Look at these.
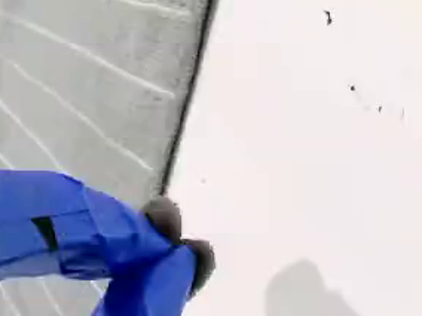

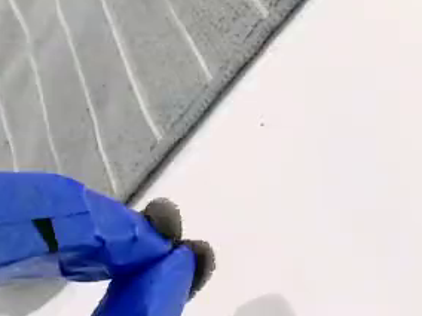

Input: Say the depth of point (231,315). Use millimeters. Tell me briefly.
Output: 167 millimeters.
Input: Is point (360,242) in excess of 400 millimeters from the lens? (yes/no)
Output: no
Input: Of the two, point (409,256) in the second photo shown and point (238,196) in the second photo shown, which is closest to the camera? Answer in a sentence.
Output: The closer one is point (409,256) in the second photo shown.
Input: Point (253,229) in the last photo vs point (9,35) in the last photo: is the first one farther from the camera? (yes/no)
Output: no
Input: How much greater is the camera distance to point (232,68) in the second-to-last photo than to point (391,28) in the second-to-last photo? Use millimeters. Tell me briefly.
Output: Something like 50 millimeters.
